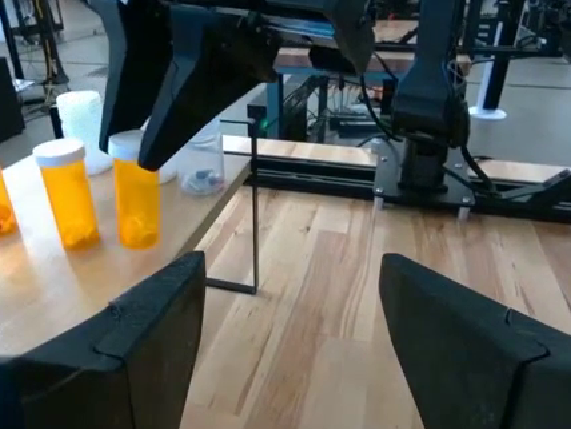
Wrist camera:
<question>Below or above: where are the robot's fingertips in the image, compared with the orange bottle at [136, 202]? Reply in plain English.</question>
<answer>The robot's fingertips appear below the orange bottle at [136, 202] in the image.</answer>
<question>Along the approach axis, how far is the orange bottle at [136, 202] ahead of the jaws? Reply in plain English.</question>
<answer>The axial distance from the jaws to the orange bottle at [136, 202] is 124 mm.</answer>
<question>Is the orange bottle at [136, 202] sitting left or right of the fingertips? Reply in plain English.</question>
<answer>In the photo, the orange bottle at [136, 202] is found to the left of the gripper.</answer>
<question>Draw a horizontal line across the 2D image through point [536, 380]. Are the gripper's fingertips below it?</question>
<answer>No.</answer>
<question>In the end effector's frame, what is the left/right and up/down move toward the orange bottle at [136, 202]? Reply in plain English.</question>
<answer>The in-plane displacement from the gripper axis to the orange bottle at [136, 202] amounts to 79 mm to the left and 27 mm down.</answer>
